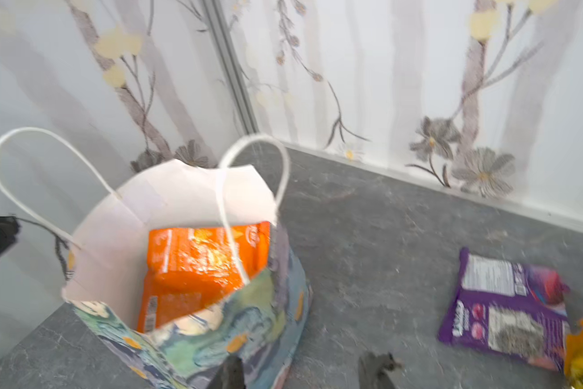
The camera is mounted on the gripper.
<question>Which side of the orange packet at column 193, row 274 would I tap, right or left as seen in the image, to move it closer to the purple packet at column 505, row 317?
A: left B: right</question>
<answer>A</answer>
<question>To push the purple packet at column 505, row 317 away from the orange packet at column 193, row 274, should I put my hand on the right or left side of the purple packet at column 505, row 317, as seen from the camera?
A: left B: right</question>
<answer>A</answer>
